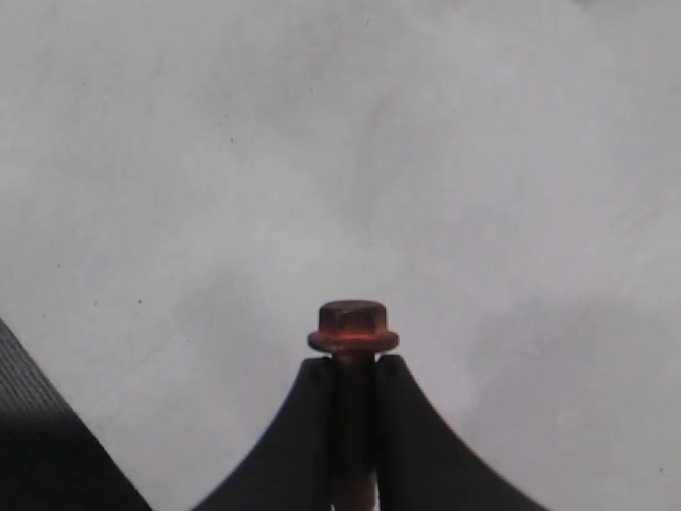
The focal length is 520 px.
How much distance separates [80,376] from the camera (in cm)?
29.1

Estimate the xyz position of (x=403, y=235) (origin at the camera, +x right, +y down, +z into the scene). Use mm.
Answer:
(34, 2, 320)

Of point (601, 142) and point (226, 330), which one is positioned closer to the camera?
point (226, 330)

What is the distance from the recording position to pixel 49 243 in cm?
30.2

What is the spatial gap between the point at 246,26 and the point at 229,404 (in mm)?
231

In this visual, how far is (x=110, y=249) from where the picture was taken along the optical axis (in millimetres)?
304

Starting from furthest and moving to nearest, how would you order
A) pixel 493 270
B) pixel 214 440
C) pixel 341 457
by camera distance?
pixel 493 270 → pixel 214 440 → pixel 341 457

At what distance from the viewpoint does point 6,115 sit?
1.025ft

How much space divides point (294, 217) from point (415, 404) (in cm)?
23.2

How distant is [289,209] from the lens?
1.041 ft

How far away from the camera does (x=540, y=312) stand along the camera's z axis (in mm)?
319

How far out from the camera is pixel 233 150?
0.32 meters

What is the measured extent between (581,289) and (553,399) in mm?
69

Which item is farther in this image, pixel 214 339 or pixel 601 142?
pixel 601 142

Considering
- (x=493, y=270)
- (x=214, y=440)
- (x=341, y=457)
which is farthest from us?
(x=493, y=270)

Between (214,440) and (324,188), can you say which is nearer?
(214,440)

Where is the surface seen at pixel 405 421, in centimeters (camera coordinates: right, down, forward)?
(1.0, 3.1, 8.7)

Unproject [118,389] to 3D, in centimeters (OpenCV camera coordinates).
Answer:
(-12.6, 8.6, 29.1)

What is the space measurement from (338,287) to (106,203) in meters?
0.14

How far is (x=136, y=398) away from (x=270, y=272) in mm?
100

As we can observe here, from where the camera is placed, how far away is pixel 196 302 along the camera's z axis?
30.3cm

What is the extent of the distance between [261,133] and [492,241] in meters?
0.16

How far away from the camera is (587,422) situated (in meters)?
0.31
